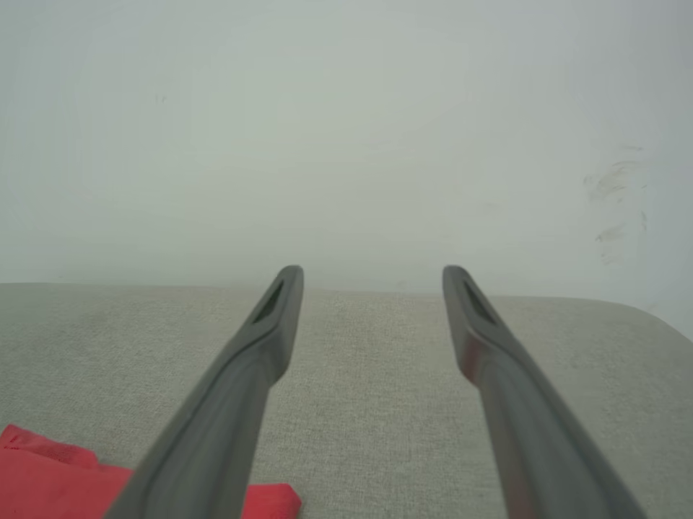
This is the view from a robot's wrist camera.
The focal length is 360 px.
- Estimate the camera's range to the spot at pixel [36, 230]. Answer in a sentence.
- The depth of the spot at pixel [36, 230] is 761 mm.
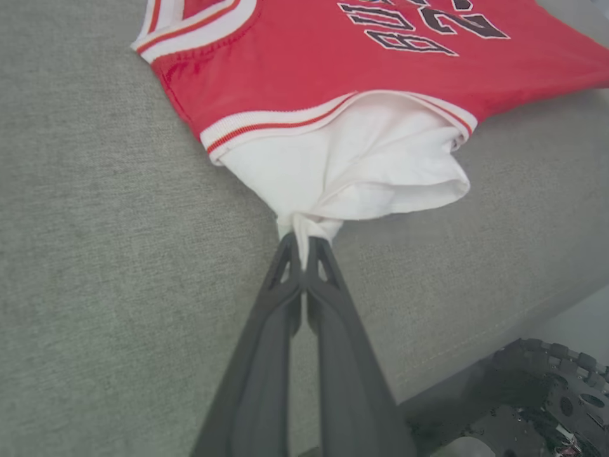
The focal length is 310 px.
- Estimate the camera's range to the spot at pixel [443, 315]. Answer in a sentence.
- The depth of the spot at pixel [443, 315] is 198 mm.
